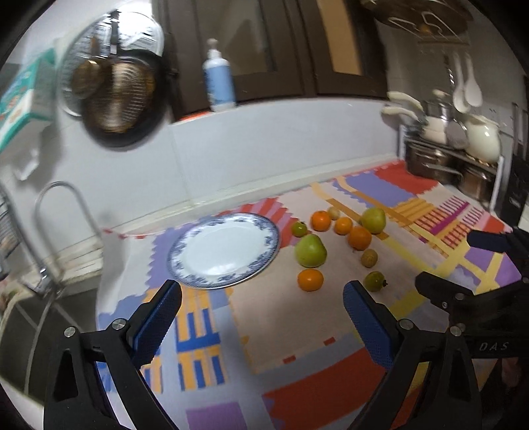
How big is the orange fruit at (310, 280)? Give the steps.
True span: about 3.1 cm
Endpoints: (310, 268), (310, 291)
Span in the image = 291 - 268 = 23 px
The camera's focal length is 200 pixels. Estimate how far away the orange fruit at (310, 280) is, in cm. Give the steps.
Depth = focal length * true span / span in the image = 200 * 3.1 / 23 = 27.0 cm
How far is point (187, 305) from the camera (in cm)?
27.3
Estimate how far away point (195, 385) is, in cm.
16.7
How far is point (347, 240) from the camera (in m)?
0.343
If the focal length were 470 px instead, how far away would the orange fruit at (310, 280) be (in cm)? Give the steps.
Depth = focal length * true span / span in the image = 470 * 3.1 / 23 = 63.3 cm
